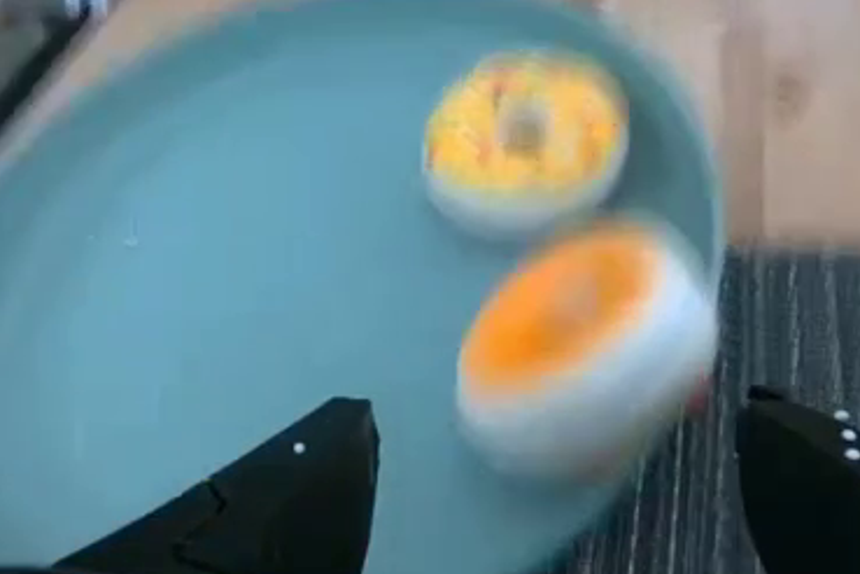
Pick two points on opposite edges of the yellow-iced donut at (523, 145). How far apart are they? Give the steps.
Real span ≈ 4.7 cm
Edges: (425, 144), (625, 144)
Span in pixels = 625 - 425 = 200 px
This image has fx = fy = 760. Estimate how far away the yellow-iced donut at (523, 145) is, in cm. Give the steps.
Depth = focal length * real span / span in pixels = 760 * 4.7 / 200 = 17.9 cm
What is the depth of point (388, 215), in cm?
18.6
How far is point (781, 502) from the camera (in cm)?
9.1
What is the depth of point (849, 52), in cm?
19.7
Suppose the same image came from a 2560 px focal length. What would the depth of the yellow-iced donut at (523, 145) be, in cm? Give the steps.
Depth = focal length * real span / span in pixels = 2560 * 4.7 / 200 = 60.2 cm
